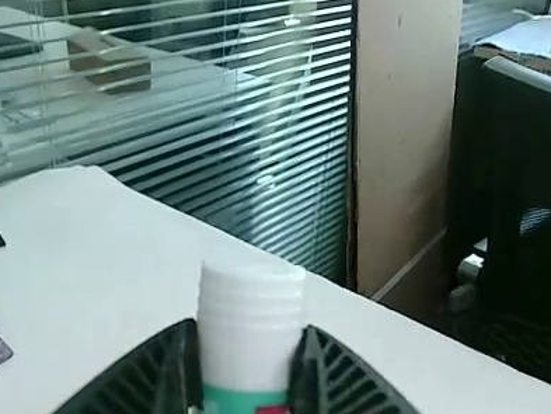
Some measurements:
- What's the distance to point x=288, y=236 from the camera position (millimeters)? A rough figure will do. Digits only.
= 1335
- Give an estimate of the distance between point x=394, y=221 and point x=181, y=299. Give it in millimeters. A rough figure will do. Digits only.
= 844
- how far away is point x=317, y=166 from point x=67, y=150
Give it in millimeters. A rough figure will do. Digits only.
= 610
- Say whether point x=138, y=222 is located less than 400 mm from the camera that shot this. (Y/N)
= N
- Can you tell how far point x=178, y=251 is from the camera (millimeters)? A rough figure will do. Digits only.
= 658
- Tell me the distance from the viewpoint to point x=67, y=150. Give it in millimeters. A rough figure will do. Digits only.
= 856
- how far past point x=181, y=299 is point x=317, y=166, depth-wise
Give it in millimeters. A rough figure will do. Digits only.
= 759
- Depth of point x=394, y=221 from the viewer (millimeters)? A rough figure will do. Digits only.
= 1353
